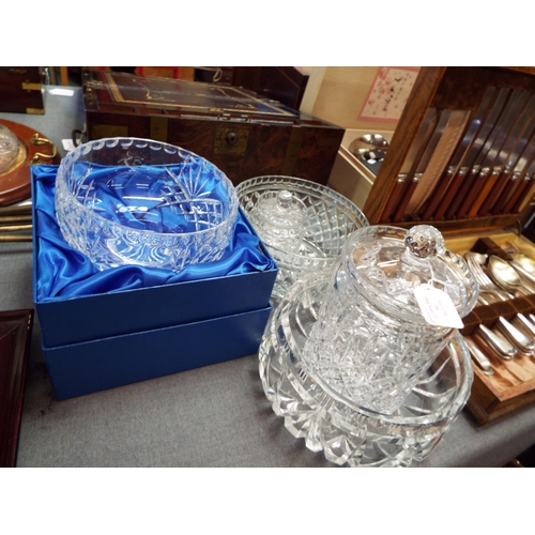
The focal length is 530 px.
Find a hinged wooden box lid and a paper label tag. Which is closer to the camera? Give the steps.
Hinged wooden box lid: pixel (212, 124), depth ≈ 73.4 cm
Paper label tag: pixel (438, 307), depth ≈ 45.3 cm
Depths: 45.3 < 73.4
Closer to the camera: paper label tag
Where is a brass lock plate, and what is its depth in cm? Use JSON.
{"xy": [231, 140], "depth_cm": 76.0}
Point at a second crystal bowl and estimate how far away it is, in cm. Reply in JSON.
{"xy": [143, 204], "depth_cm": 61.5}
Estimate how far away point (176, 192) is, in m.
0.627
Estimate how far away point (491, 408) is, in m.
0.581
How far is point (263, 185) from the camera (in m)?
0.749
